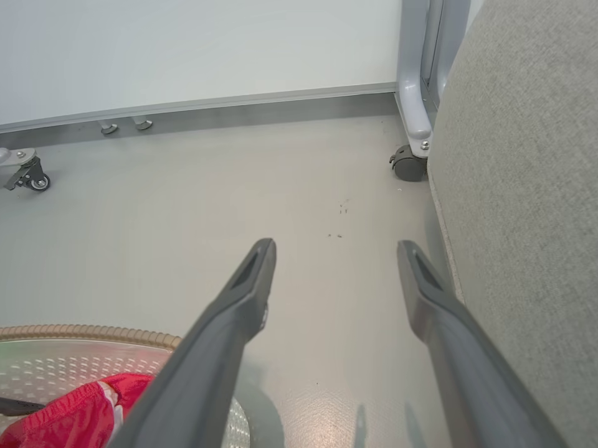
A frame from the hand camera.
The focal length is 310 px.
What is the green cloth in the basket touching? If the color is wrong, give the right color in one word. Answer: Red
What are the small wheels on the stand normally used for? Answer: Rolling it around
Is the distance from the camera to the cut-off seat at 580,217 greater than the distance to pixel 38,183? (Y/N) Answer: N
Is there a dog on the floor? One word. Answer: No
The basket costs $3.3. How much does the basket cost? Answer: The basket costs $3.3.
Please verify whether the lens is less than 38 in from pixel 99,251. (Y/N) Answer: Y
